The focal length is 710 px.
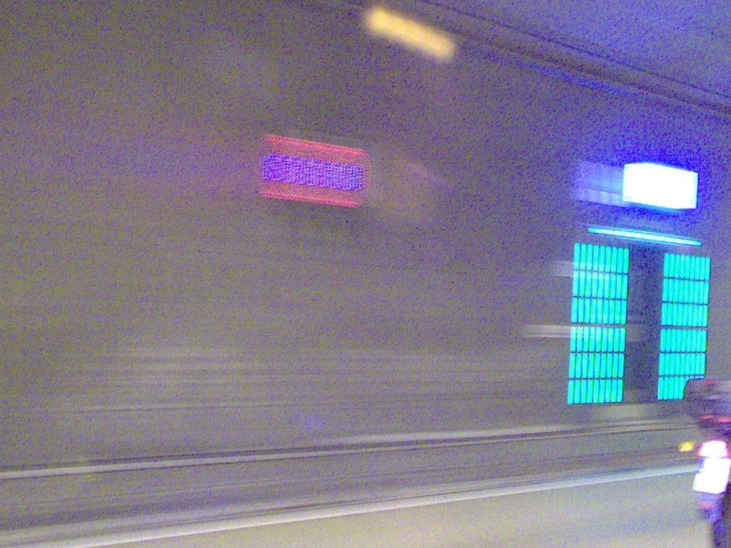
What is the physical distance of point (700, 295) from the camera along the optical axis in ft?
35.2

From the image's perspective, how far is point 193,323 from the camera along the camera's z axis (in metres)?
7.20

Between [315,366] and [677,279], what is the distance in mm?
6044

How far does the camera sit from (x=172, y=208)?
7.17m

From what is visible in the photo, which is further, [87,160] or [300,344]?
[300,344]

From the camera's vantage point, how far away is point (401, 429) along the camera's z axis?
27.1 ft

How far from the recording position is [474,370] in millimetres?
8755

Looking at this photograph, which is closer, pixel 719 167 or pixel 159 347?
pixel 159 347

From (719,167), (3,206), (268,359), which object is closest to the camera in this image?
(3,206)

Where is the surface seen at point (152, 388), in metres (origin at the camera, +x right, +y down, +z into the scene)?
(-2.02, 1.06, 6.97)

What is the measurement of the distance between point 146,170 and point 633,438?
5.19m

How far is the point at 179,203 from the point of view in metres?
7.17

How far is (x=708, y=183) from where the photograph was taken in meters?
10.8

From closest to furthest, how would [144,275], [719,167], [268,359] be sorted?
1. [144,275]
2. [268,359]
3. [719,167]

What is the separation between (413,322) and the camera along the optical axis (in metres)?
8.30

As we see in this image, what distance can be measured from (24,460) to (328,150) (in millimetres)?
4019

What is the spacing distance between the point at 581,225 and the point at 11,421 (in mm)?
7065

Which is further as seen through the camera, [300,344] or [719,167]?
[719,167]

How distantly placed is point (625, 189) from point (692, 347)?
6821 mm

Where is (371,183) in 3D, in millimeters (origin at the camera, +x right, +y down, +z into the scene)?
(89, -964, 8140)

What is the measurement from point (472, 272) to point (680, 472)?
500cm

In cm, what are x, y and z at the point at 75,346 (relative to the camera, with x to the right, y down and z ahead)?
(-262, 66, 673)

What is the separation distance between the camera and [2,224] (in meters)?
6.52
